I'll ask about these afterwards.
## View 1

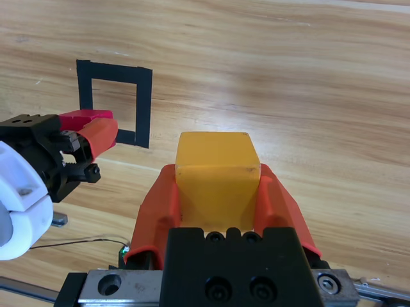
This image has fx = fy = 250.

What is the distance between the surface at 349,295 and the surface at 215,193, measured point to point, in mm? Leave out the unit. 69
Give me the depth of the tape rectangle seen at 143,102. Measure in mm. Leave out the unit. 318
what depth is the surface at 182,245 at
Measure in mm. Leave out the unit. 76
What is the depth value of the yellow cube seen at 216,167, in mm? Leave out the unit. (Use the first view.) 120
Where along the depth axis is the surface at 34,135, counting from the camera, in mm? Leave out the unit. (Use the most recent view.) 176
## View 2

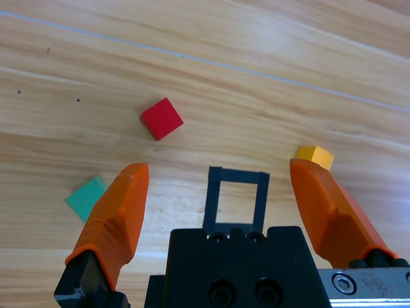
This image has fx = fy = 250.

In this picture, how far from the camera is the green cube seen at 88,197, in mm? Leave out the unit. 292
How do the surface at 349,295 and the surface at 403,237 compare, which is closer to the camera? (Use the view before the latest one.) surface at 349,295
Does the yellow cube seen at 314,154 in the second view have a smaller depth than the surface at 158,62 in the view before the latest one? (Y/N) N
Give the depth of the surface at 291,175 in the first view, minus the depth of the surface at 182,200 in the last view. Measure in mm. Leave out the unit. -49
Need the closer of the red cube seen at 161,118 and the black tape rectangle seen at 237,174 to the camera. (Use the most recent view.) red cube
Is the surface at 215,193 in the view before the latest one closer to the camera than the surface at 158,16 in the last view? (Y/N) Y
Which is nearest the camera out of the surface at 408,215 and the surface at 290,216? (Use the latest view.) surface at 290,216
